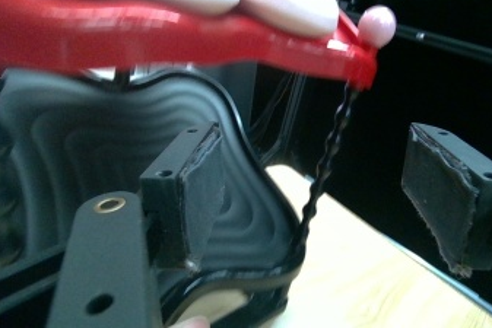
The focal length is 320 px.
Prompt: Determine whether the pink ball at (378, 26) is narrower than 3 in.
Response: yes

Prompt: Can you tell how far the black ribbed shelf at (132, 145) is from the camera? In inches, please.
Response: 12.8 in

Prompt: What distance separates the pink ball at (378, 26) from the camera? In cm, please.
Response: 26.1 cm

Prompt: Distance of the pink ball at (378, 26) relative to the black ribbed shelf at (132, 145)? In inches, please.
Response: 10.4 in

